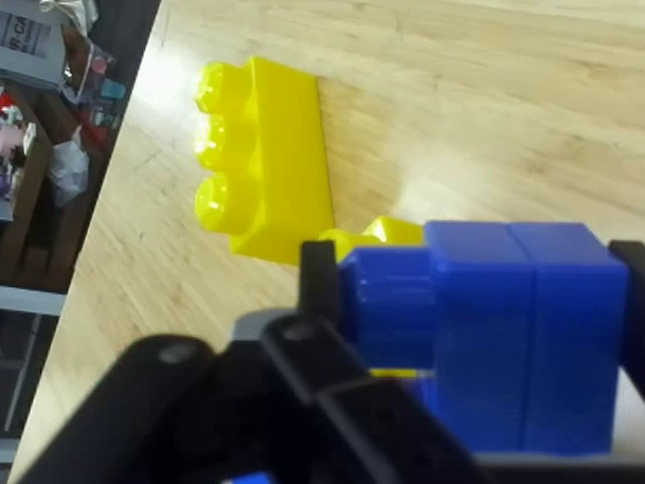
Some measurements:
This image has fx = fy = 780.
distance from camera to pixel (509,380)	156 mm.
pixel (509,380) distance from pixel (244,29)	364 mm.
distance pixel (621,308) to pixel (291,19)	315 mm.
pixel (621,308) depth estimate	151 mm.
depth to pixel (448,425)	158 mm.
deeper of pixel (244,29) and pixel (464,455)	Pixel (244,29).
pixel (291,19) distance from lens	424 mm.
